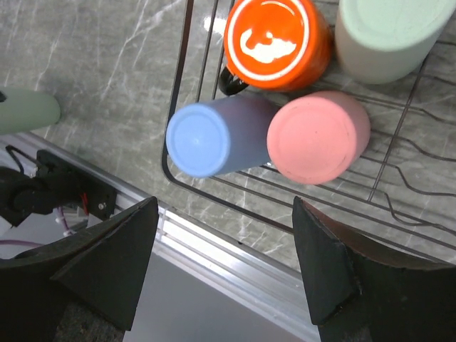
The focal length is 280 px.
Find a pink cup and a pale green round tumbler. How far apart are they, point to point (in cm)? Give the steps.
Pink cup: pixel (318, 133), depth ≈ 18.7 cm
Pale green round tumbler: pixel (27, 110), depth ≈ 44.1 cm
Gap in the image plane ≈ 39.2 cm
Depth gap = 44.1 - 18.7 = 25.4 cm
Distance = √(gap in the image plane² + depth gap²) = √(39.2² + 25.4²) = 46.7 cm
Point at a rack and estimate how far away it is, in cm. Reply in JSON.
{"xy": [395, 195], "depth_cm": 31.5}
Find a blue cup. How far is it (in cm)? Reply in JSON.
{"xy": [216, 137], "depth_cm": 21.5}
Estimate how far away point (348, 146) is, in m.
0.180
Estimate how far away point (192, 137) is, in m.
0.224
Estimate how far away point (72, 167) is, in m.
0.514
